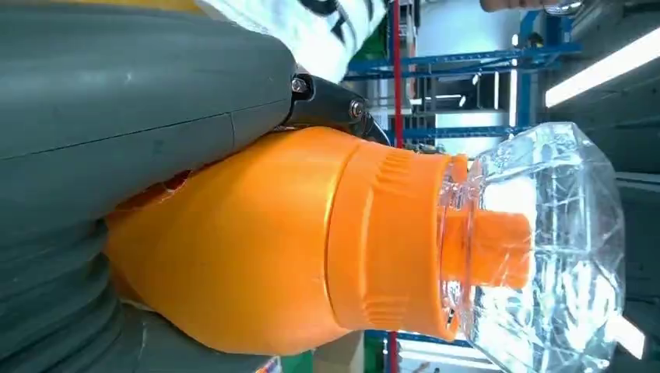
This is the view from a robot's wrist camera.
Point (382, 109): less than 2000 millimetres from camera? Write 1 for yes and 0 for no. 0
